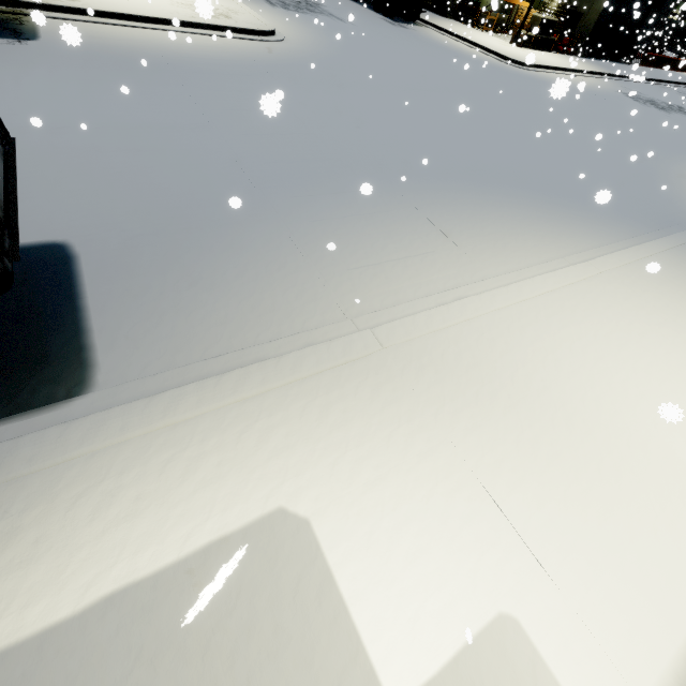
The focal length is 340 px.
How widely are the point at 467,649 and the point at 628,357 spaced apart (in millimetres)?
4508

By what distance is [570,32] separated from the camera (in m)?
28.5

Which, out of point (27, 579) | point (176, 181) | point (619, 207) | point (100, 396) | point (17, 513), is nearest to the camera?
point (27, 579)

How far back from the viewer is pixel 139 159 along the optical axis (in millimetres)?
6445

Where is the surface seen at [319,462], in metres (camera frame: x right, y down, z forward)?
(-0.21, 1.10, 3.16)

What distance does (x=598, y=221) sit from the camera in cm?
851

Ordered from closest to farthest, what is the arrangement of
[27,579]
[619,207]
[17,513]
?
[27,579], [17,513], [619,207]

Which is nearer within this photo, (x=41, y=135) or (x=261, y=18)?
(x=41, y=135)

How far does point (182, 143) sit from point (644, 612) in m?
9.68

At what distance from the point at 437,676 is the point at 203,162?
8123 millimetres

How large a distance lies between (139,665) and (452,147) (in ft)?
38.9

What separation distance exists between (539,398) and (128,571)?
14.3 ft

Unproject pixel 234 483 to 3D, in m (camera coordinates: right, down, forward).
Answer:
(-0.92, 1.20, 2.91)

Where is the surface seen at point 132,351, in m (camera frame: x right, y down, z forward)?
(-2.35, 0.09, 3.83)

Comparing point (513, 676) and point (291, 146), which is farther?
point (291, 146)

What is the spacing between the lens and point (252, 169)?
6.96 meters

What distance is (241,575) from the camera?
2.53 metres

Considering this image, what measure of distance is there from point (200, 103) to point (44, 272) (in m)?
6.73

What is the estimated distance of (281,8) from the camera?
1923 centimetres

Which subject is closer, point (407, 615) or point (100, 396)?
point (407, 615)

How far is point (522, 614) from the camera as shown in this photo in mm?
2695

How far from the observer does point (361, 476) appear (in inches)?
124

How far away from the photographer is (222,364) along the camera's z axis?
12.6ft
